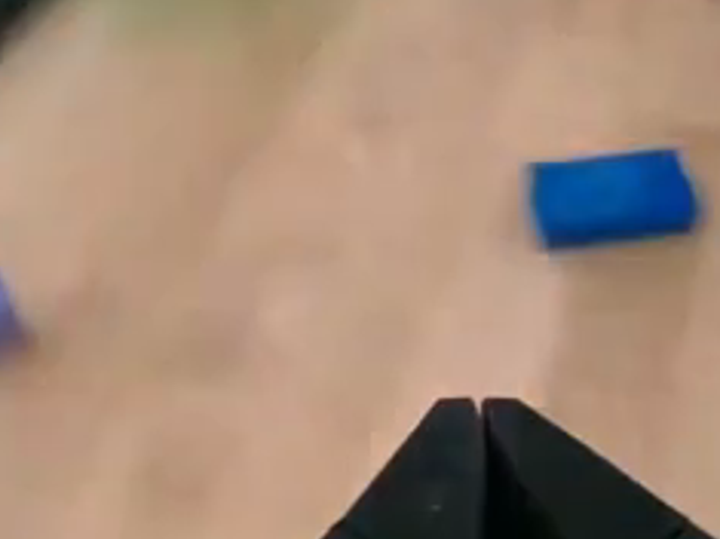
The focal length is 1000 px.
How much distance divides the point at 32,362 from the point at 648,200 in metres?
0.239

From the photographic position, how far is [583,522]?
0.075m

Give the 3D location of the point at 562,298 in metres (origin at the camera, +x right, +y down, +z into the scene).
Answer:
(0.076, 0.011, 0.371)

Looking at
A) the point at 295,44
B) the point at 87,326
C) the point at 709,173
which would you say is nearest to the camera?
the point at 87,326

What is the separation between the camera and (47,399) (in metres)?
0.356

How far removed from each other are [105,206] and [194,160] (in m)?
0.043

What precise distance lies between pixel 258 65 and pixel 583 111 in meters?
0.152

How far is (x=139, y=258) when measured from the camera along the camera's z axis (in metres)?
0.396

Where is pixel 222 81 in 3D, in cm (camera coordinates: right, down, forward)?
(-6.4, -8.8, 46.3)

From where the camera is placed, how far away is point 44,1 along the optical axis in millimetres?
511

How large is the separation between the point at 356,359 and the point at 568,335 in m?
0.077

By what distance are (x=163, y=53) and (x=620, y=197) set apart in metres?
0.231

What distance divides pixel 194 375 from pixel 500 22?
23.6cm

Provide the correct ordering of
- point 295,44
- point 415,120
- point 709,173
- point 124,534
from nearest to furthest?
point 124,534, point 709,173, point 415,120, point 295,44

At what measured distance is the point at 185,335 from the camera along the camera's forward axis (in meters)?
0.371

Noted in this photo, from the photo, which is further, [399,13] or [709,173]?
[399,13]

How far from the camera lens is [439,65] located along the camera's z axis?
1.514 feet

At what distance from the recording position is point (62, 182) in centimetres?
42.6

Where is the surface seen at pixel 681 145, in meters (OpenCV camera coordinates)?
(0.137, -0.053, 0.420)

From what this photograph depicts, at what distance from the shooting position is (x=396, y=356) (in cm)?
35.9

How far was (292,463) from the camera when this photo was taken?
1.095 feet

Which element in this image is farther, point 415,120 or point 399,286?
point 415,120

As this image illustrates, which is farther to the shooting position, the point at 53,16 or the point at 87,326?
the point at 53,16
